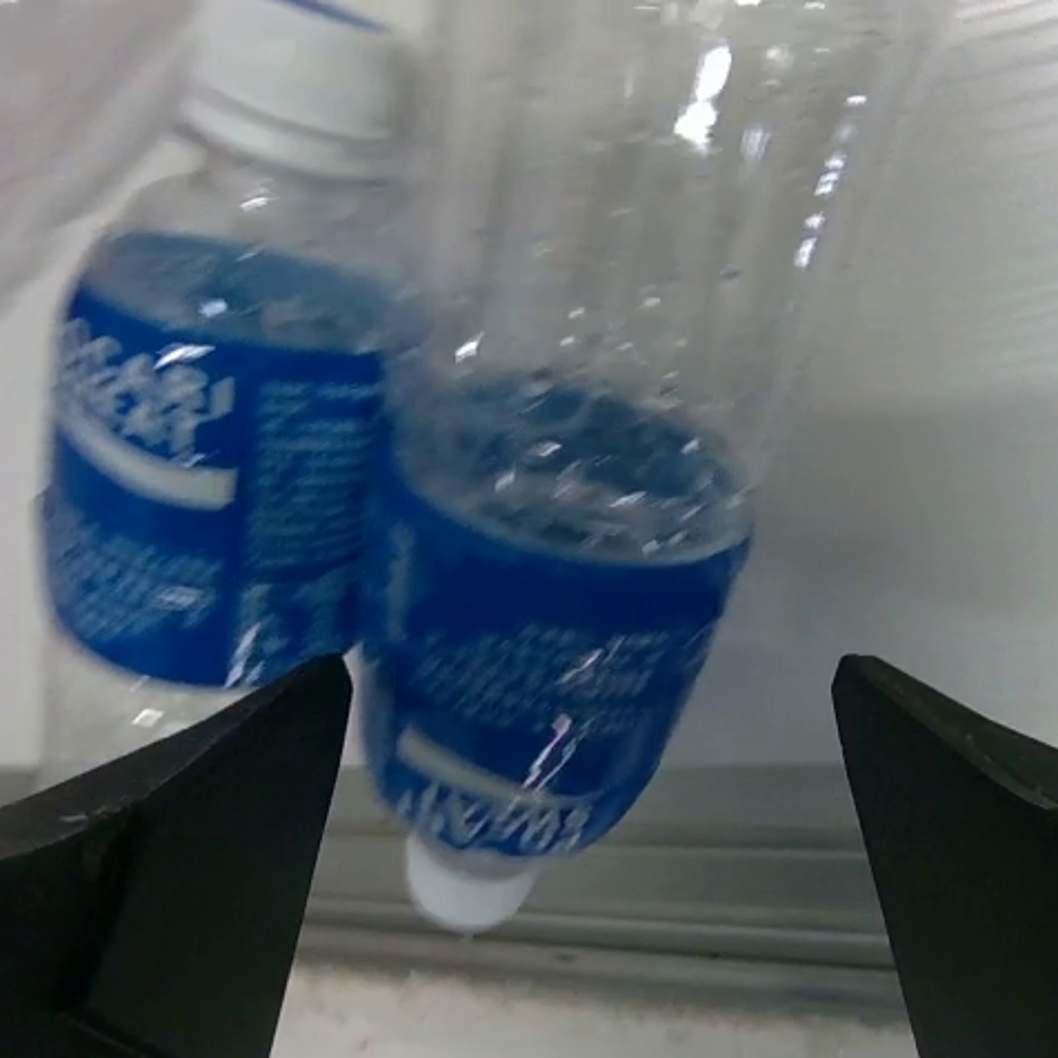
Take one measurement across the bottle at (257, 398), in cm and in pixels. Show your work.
Physical size ~ 4.9 cm
Edges: (55, 379), (378, 410)
Size in pixels = sqrt((378 - 55)**2 + (410 - 379)**2) = 324 px
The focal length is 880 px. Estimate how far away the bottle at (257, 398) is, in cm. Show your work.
Distance = focal length * physical size / size in pixels = 880 * 4.9 / 324 = 13.3 cm
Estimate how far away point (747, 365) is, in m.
0.164
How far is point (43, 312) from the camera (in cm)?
21.4
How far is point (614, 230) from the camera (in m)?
0.161
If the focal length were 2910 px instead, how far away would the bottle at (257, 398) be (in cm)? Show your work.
Distance = focal length * physical size / size in pixels = 2910 * 4.9 / 324 = 44.0 cm
